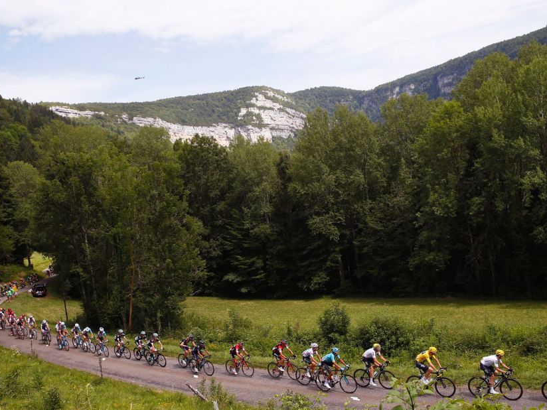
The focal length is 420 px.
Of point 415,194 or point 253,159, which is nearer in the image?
point 415,194

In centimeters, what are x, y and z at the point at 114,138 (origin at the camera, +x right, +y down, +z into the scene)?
(-2899, -1213, 7557)

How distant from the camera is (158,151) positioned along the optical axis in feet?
207

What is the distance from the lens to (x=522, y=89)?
3729 centimetres

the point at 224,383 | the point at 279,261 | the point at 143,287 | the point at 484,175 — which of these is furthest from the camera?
the point at 279,261

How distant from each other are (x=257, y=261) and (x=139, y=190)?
984 inches

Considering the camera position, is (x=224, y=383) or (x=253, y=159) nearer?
(x=224, y=383)

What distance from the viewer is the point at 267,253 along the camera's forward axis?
56.2 metres

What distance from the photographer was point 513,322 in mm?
26835

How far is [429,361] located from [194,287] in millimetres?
48071

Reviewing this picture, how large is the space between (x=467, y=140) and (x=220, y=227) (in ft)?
109

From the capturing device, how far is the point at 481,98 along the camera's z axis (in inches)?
1666

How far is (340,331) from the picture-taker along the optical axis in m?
25.1

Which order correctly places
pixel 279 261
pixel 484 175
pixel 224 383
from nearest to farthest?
1. pixel 224 383
2. pixel 484 175
3. pixel 279 261

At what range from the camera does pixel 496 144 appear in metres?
36.3

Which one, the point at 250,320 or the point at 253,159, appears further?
the point at 253,159

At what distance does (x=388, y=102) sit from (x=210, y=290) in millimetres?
34561

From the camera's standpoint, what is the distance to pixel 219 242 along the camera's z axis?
5764 centimetres

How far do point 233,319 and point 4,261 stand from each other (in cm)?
5770

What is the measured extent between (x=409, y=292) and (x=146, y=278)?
1113 inches

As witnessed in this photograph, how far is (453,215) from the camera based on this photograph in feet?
130

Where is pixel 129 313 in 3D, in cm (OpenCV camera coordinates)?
(-1190, 894, 3422)

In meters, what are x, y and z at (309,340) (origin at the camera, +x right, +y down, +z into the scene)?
(2.16, 8.17, 25.66)
